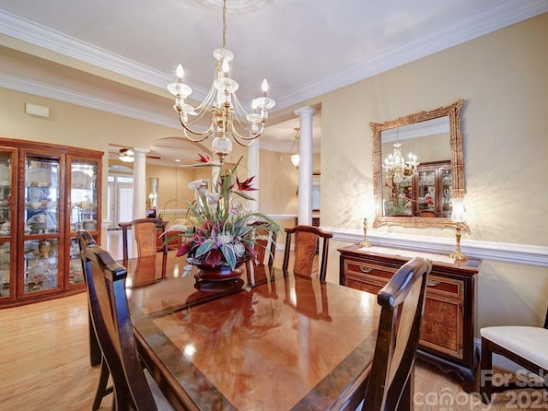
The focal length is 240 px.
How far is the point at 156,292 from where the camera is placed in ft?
4.40

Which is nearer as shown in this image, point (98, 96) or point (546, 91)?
point (546, 91)

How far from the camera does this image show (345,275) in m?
2.16

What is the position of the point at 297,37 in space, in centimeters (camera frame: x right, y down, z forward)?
(22, -154, 212)

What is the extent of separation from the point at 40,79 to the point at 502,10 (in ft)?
15.1

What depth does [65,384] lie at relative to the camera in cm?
165

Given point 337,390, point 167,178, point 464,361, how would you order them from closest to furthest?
point 337,390 < point 464,361 < point 167,178

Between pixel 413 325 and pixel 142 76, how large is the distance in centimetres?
332

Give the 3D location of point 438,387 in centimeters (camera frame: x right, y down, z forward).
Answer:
(110, 121, 155)

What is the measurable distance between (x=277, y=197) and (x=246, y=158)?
86.0 inches

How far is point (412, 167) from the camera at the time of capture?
2.21 metres

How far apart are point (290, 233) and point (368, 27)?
1903 mm

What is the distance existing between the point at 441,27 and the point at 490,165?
1244mm

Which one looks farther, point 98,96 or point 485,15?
point 98,96

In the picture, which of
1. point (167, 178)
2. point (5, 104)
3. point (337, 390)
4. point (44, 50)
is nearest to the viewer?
point (337, 390)

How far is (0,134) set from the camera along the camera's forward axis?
2789 mm

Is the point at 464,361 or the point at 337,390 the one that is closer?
the point at 337,390

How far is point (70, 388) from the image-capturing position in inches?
63.7

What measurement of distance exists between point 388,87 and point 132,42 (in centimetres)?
255

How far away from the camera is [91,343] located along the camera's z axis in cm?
164

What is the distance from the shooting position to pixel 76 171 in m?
3.21

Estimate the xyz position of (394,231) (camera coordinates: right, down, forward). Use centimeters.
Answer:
(120, 26, 230)

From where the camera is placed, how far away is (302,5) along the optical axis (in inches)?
70.3
